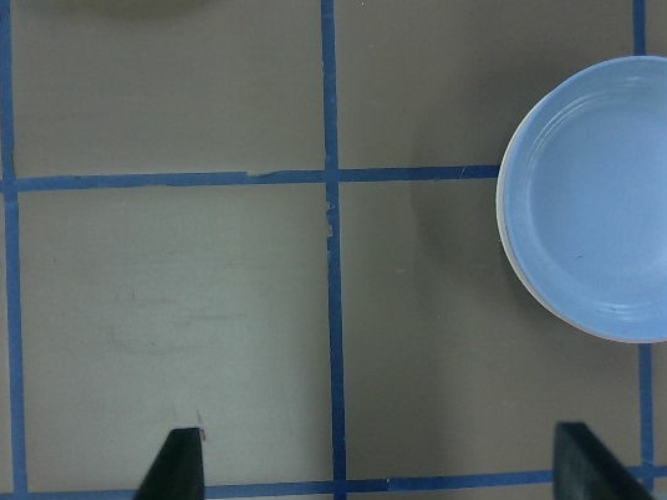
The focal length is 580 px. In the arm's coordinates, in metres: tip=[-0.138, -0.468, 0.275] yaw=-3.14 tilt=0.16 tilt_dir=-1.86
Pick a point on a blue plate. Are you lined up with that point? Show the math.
Blue plate: at (617, 198)
Spot straight below the gripper: (332, 321)
Offset right in the image ≈ 0.221 m
Offset up in the image ≈ 0.092 m
Image right, in the arm's axes = (cos(yaw), sin(yaw)) = (cos(-3.14), sin(-3.14)) = (-1.000, -0.002)
Image up, in the arm's axes = (-sin(yaw), cos(yaw)) = (0.002, -1.000)
Move = offset right × image right + offset up × image up = 0.221 × (-1.000, -0.002) + 0.092 × (0.002, -1.000) = (-0.221, -0.092) m
Goal = tip + move = (-0.138, -0.468) + (-0.221, -0.092) = (-0.359, -0.560) m
Distance to move = √((-0.221)² + (-0.092)²) = 0.239 m
Lined up (within 0.02 m)? 0.239 ≥ 0.02, so no
